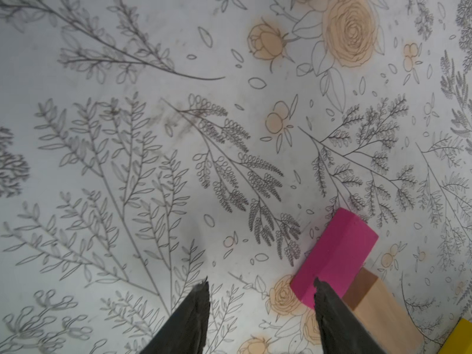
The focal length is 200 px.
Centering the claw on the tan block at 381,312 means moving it 92 millimeters right and 61 millimeters down.
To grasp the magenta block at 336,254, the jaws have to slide right.
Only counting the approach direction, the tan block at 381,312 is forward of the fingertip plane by 26 millimeters.
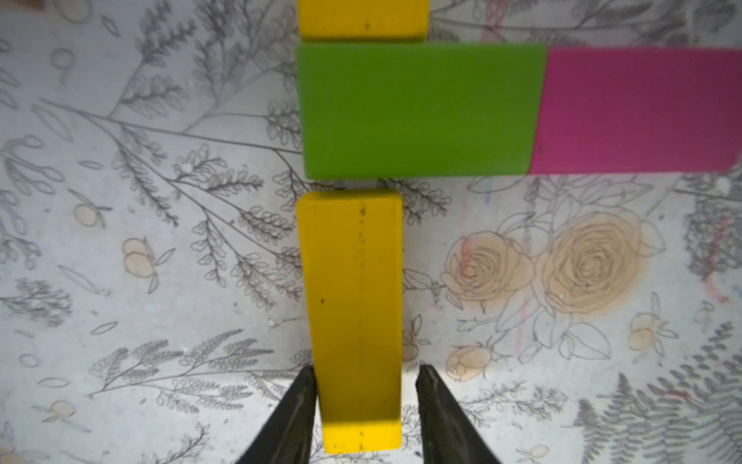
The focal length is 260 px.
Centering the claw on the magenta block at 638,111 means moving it 71 millimeters right and 84 millimeters up.
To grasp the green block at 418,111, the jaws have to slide right.
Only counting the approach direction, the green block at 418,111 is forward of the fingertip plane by 8 millimeters.
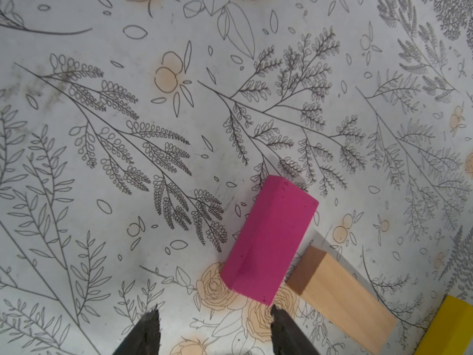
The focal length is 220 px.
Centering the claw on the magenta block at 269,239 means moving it 31 millimeters right and 16 millimeters up.
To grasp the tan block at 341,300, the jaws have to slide right.
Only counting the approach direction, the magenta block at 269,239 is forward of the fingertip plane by 30 millimeters.
